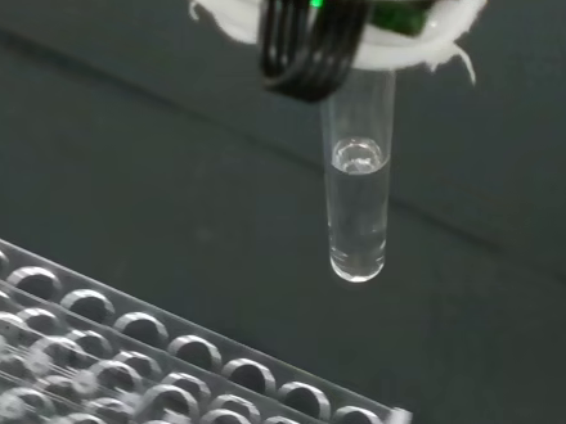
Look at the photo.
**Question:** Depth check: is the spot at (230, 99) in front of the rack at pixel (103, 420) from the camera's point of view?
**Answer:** No

